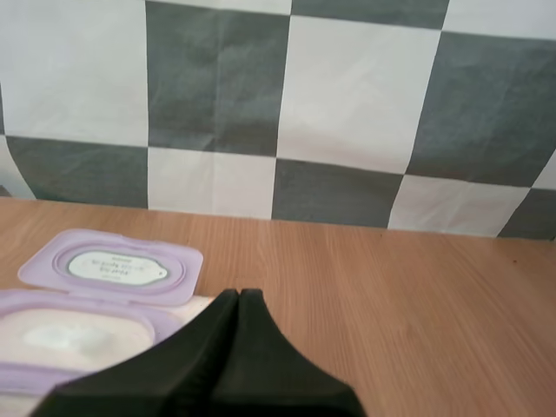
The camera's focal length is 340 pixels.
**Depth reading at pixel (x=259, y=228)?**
approximately 41.7 centimetres

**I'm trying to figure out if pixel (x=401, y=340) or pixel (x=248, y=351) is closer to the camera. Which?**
pixel (x=248, y=351)

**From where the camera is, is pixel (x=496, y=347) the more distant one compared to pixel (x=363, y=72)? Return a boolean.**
false

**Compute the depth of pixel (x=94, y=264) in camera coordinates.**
approximately 23.7 centimetres

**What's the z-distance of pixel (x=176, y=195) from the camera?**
approximately 42.1 centimetres

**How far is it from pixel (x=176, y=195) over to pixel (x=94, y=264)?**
approximately 19.3 centimetres

